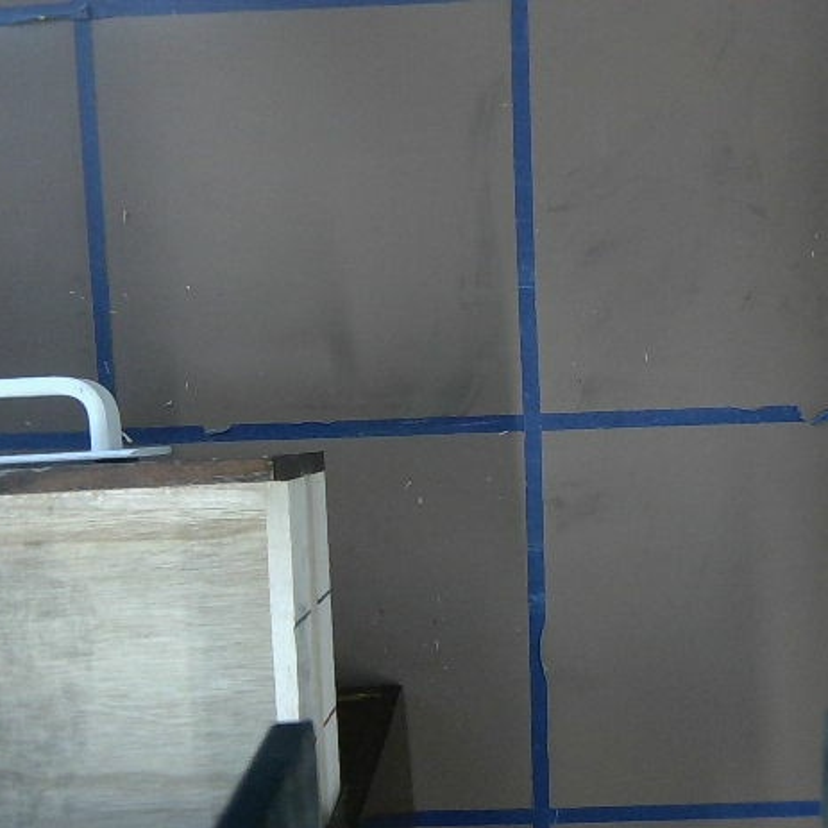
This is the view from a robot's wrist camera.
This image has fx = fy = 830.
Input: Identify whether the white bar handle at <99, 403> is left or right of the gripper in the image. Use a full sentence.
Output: From the hand's current position, the white bar handle at <99, 403> is to the left.
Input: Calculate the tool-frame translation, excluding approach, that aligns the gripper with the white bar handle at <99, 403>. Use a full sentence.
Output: In the tool frame, pointing the fingers straight at the white bar handle at <99, 403> calls for a shift of 173 mm to the left and 51 mm up.
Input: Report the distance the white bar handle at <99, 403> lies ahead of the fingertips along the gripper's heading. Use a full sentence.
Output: The gripper's remaining advance to be level with the white bar handle at <99, 403> is 172 mm.
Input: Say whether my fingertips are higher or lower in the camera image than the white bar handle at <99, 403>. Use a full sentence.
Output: In the camera image, the fingertips appear lower than the white bar handle at <99, 403>.
